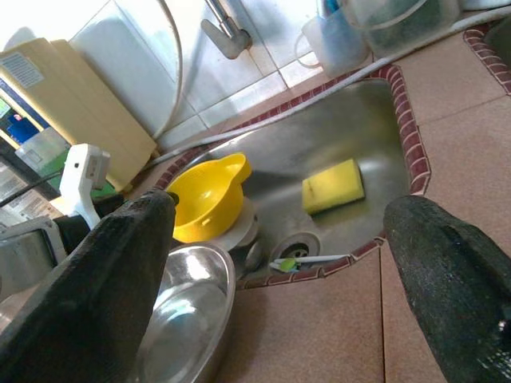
Prompt: If a printed copy of the photo were rotated by 180 degrees twice, where would the yellow sponge be, right or left?
Options: right | left
Response: right

Prompt: Sorting detections by x ascending, would the yellow sponge come after or before an object sitting exactly at the image centre?
Options: before | after
Response: after

